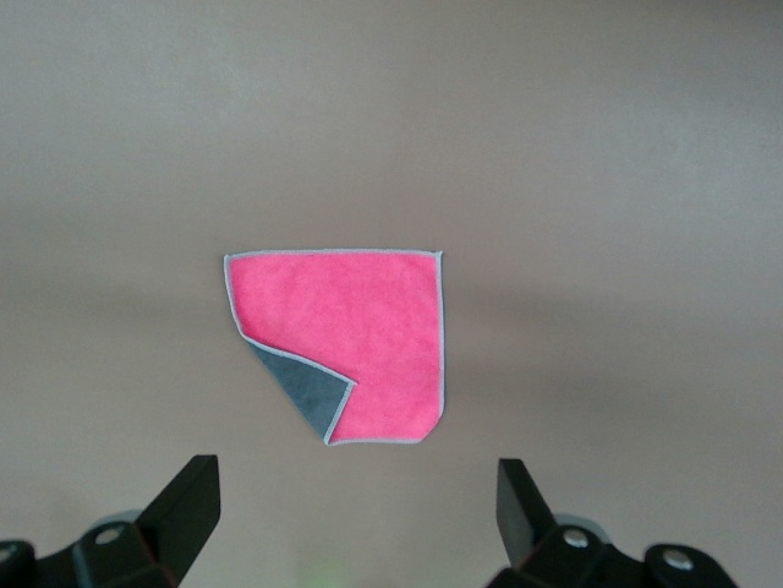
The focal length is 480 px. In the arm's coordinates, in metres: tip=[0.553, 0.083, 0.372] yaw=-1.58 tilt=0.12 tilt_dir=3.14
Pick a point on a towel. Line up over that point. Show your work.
Towel: pixel (355, 325)
Where the gripper would land: (380, 272)
Gap right in the image ≈ -0.030 m
Gap up in the image ≈ -0.061 m
Image right, in the arm's axes = (cos(yaw), sin(yaw)) = (cos(-1.58), sin(-1.58)) = (-0.009, -1.000)
Image up, in the arm's axes = (-sin(yaw), cos(yaw)) = (1.000, -0.009)
Move = gap right × image right + gap up × image up = -0.030 × (-0.009, -1.000) + (-0.061) × (1.000, -0.009) = (-0.061, 0.031) m
Target = tip + move = (0.553, 0.083) + (-0.061, 0.031) = (0.492, 0.114) m
Length of the move = √((-0.061)² + 0.031²) = 0.068 m
Already lined up (within 0.02 m)? 0.068 ≥ 0.02, so no
